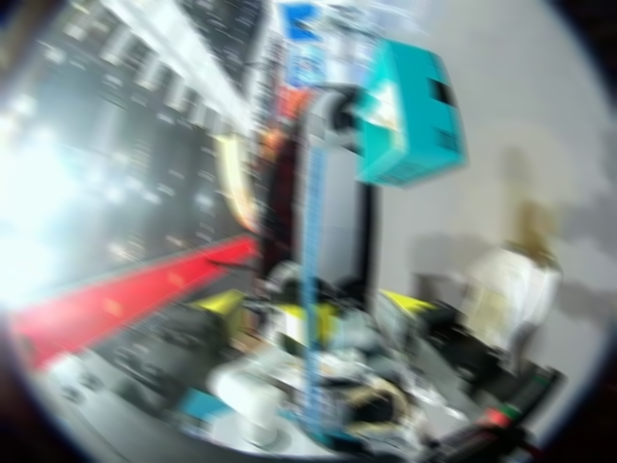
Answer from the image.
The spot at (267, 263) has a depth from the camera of two hundred seventy-six centimetres.
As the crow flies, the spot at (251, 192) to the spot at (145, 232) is three hundred seventy-three centimetres.
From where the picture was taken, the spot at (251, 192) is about six hundred sixty centimetres away.
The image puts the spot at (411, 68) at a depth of thirty centimetres.
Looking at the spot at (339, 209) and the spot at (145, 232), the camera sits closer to the spot at (339, 209).
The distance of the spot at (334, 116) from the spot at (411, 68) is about two hundred fifty-seven centimetres.
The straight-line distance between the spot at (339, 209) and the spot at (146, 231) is five hundred thirty-six centimetres.
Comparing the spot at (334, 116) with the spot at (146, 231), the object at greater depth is the spot at (146, 231).
